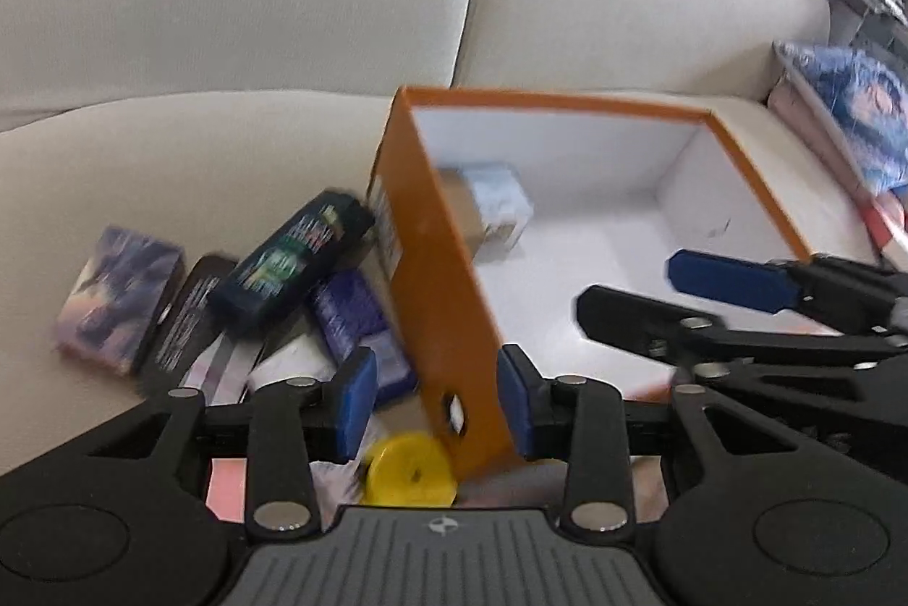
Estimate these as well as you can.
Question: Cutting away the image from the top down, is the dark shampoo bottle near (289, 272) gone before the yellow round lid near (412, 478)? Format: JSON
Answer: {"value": "yes"}

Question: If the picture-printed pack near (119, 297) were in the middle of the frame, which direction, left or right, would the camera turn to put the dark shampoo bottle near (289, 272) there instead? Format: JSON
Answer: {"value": "right"}

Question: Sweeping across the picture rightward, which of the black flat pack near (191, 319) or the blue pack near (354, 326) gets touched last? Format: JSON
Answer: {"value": "the blue pack"}

